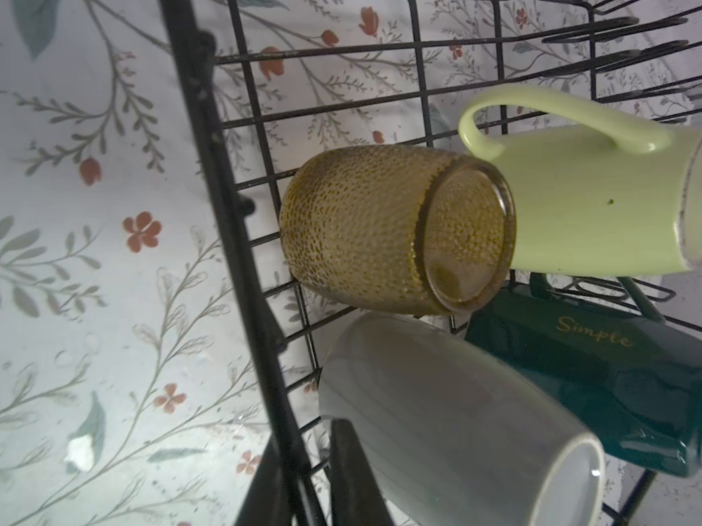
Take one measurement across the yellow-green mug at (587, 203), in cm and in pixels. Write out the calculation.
Physical span ~ 7.6 cm
Opposite edges: (582, 274), (596, 102)
Span in pixels = sqrt((596 - 582)**2 + (274 - 102)**2) = 173 px
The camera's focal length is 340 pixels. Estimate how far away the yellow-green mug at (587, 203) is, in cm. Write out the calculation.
Distance = focal length * physical span / span in pixels = 340 * 7.6 / 173 = 14.9 cm
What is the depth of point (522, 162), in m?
0.184
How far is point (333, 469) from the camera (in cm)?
7.4
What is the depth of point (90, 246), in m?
0.149
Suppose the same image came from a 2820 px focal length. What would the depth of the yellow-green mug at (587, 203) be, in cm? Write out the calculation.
Distance = focal length * physical span / span in pixels = 2820 * 7.6 / 173 = 123.9 cm
